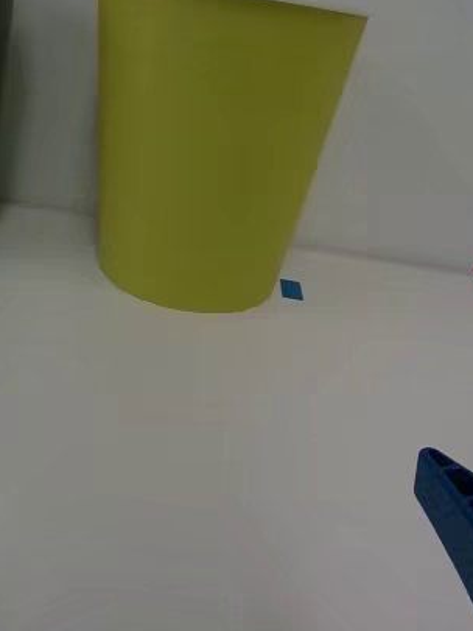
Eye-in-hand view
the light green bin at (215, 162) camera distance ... 41.2 cm
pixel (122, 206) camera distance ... 45.6 cm
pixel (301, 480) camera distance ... 33.9 cm
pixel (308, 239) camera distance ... 64.8 cm
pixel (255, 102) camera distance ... 39.0 cm
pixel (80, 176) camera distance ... 60.2 cm
